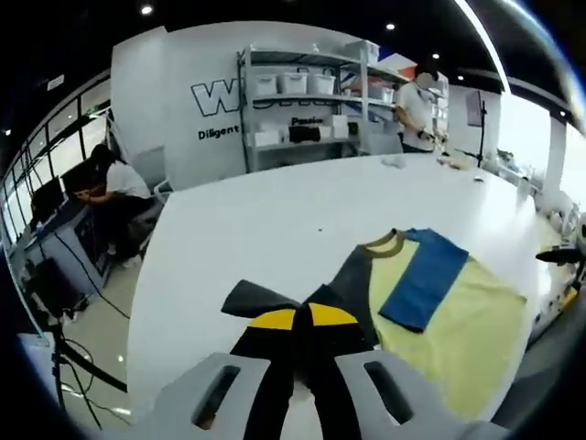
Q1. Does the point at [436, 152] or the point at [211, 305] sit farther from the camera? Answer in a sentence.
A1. The farther one is the point at [436, 152].

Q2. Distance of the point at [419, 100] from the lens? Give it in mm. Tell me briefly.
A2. Maybe 1236 mm.

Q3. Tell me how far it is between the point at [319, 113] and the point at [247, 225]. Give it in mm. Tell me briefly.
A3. Around 2714 mm.

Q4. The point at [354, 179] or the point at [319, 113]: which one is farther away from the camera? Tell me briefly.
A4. The point at [319, 113], I'd say.

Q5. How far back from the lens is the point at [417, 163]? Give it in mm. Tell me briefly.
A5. About 1088 mm from the camera.

